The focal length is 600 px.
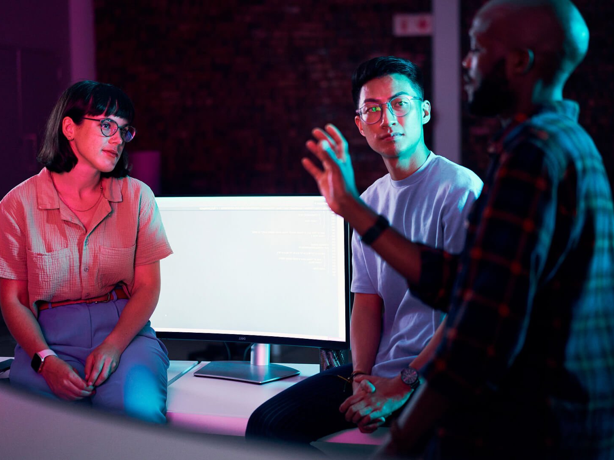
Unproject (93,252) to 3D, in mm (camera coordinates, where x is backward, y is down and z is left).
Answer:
(-1490, 57, 528)

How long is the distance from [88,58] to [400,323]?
5639 mm

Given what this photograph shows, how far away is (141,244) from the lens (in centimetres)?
155

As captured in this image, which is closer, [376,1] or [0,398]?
[0,398]

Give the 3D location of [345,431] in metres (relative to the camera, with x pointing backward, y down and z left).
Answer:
(-1.38, 0.46, -0.09)

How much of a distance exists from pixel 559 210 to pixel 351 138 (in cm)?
524

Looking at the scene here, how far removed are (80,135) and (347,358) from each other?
243 centimetres

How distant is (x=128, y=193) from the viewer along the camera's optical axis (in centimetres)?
157

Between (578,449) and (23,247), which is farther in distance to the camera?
(23,247)

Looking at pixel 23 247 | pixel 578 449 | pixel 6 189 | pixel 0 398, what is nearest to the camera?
pixel 0 398

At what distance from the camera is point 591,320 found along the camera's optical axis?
654 mm

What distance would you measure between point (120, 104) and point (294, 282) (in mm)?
641

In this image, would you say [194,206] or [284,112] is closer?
[194,206]

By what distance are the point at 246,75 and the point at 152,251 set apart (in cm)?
462

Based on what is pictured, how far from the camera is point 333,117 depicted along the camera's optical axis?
5.85 meters

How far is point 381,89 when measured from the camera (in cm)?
150

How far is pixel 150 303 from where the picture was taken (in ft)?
4.97

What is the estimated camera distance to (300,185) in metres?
5.90

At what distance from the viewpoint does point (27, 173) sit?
5.78 metres

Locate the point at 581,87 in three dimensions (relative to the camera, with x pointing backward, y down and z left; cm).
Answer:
(-563, -134, -257)

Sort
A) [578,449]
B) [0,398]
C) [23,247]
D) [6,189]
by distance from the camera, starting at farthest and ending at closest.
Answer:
1. [6,189]
2. [23,247]
3. [578,449]
4. [0,398]

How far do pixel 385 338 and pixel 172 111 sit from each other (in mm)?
4992

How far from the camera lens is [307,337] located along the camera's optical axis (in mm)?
1563
